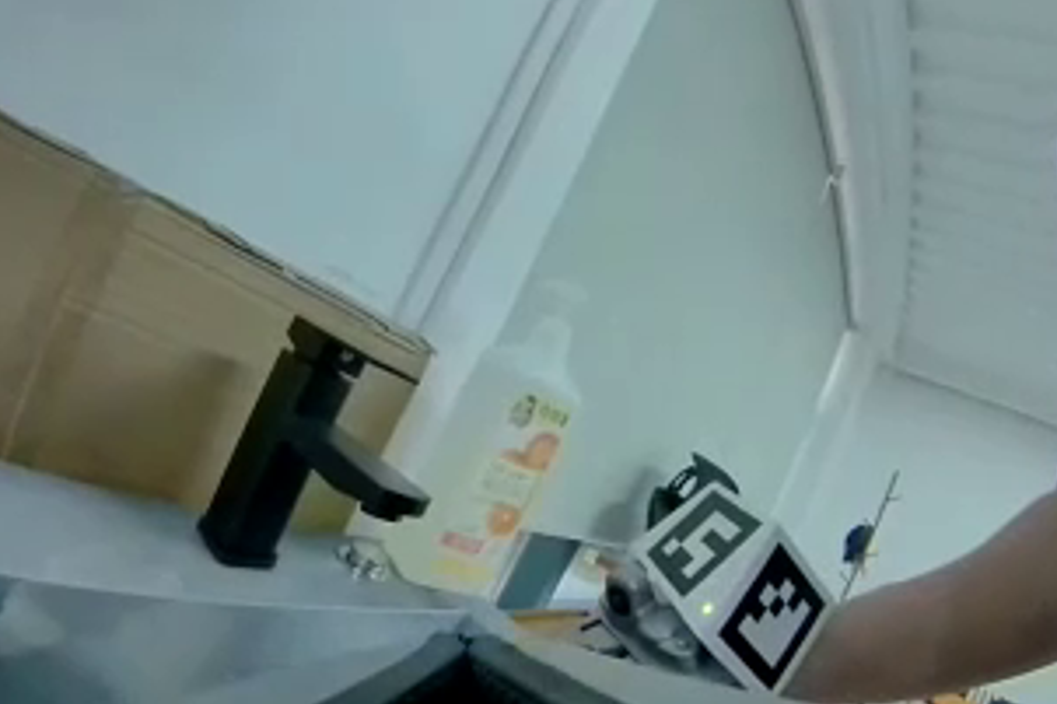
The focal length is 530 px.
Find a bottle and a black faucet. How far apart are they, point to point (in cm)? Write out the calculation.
Bottle: at (516, 408), depth: about 44.3 cm
Black faucet: at (292, 439), depth: about 30.8 cm
Gap across the image: about 14.9 cm
Depth gap = 44.3 - 30.8 = 13.5 cm
Total distance = sqrt(gap across the image^2 + depth gap^2) = sqrt(14.9^2 + 13.5^2) = 20.1 cm
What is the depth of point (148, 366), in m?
0.35
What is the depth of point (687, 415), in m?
1.59
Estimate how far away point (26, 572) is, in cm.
20.9
